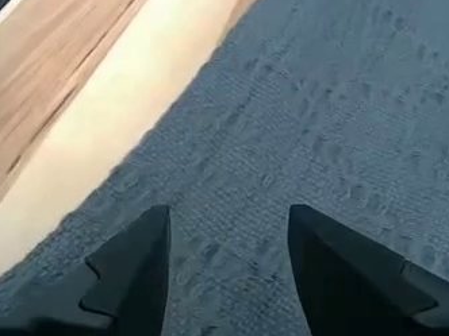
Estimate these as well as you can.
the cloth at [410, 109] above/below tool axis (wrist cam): up by 1.3 cm
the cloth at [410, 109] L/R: right
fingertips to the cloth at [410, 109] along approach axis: 6.3 cm
